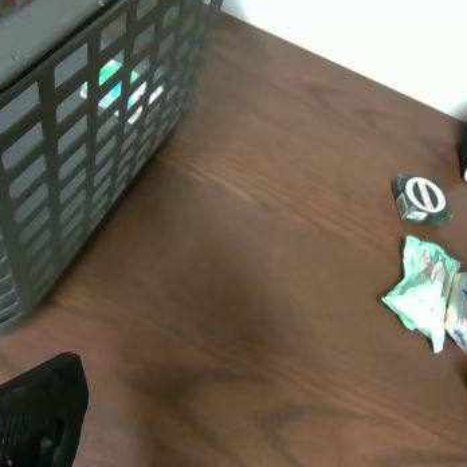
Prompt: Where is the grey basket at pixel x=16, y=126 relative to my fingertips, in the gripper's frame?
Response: 114 millimetres left, then 31 millimetres up, then 108 millimetres forward.

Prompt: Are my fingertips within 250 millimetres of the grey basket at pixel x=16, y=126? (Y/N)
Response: Y.

